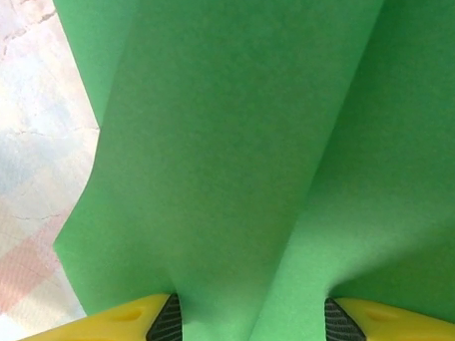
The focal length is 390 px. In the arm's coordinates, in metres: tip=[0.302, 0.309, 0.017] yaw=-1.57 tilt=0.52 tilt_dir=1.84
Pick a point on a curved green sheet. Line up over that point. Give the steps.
Curved green sheet: pixel (227, 198)
Where the gripper would land: (259, 307)
Gap right in the image ≈ -0.006 m
Gap up in the image ≈ 0.033 m
Image right, in the arm's axes = (cos(yaw), sin(yaw)) = (cos(-1.57), sin(-1.57)) = (0.001, -1.000)
Image up, in the arm's axes = (-sin(yaw), cos(yaw)) = (1.000, 0.001)
Move = gap right × image right + gap up × image up = -0.006 × (0.001, -1.000) + 0.033 × (1.000, 0.001) = (0.033, 0.006) m
Goal = tip + move = (0.302, 0.309) + (0.033, 0.006) = (0.335, 0.315) m
Distance to move = √(0.033² + 0.006²) = 0.034 m
Lined up already (within 0.02 m)? 0.034 ≥ 0.02, so no
